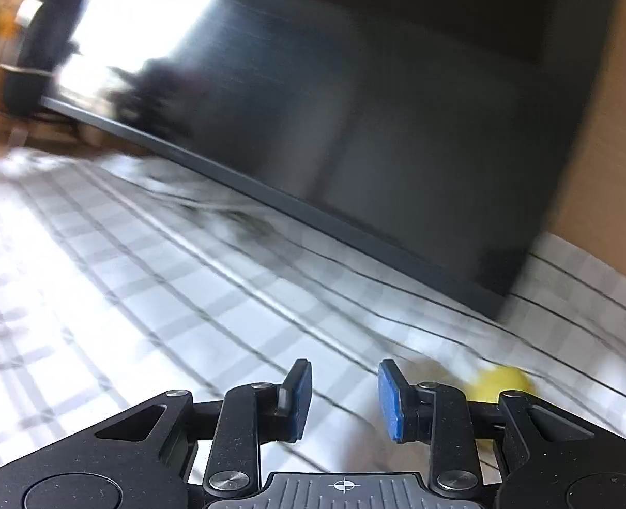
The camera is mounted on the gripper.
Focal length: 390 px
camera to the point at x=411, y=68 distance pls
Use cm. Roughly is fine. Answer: 28
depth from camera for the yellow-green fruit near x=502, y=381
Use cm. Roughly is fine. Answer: 25
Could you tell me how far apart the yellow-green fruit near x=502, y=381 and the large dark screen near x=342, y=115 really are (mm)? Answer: 244
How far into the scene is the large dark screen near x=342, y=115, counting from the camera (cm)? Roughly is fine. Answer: 31
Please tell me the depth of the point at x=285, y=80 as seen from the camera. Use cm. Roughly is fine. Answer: 33
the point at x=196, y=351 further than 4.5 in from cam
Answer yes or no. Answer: Yes.
